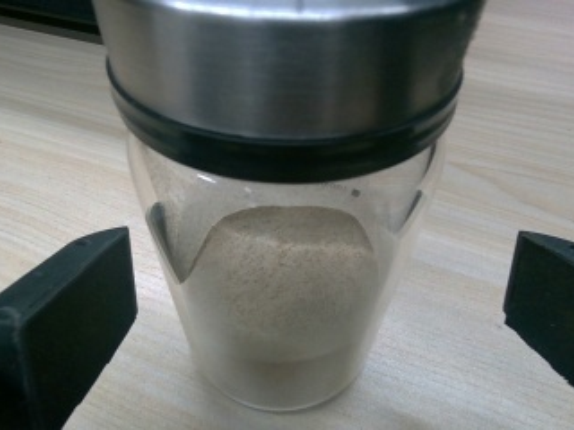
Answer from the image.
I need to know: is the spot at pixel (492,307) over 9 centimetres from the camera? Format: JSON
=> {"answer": true}
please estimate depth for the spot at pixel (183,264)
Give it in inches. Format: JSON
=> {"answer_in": 3.0}
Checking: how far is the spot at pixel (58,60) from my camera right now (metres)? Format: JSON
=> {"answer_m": 0.262}
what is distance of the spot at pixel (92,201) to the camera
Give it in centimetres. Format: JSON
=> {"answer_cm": 17.6}
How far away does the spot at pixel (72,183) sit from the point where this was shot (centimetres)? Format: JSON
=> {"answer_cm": 18.3}
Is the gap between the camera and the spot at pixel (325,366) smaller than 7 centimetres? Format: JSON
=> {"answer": false}
